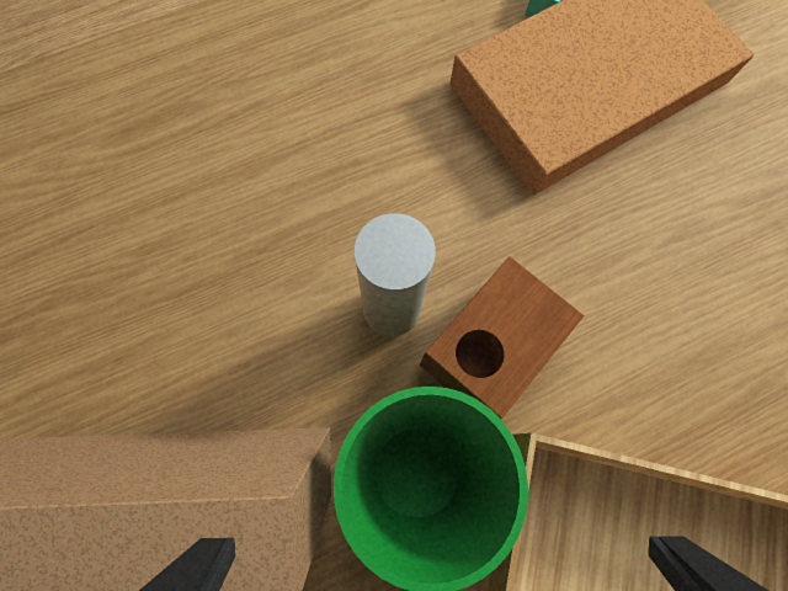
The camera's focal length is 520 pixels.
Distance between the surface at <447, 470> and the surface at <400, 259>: 121 millimetres
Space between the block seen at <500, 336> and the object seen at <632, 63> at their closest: 59 millimetres
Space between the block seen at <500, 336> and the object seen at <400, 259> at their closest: 16 millimetres
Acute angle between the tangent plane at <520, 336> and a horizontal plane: 0 deg
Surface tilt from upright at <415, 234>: 90 deg
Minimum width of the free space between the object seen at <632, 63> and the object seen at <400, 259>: 93 millimetres
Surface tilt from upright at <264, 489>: 12 deg
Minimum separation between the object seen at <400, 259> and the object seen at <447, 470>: 37 millimetres
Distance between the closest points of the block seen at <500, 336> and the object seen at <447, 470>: 14 millimetres
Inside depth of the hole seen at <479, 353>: 29 millimetres
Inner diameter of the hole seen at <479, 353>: 23 millimetres
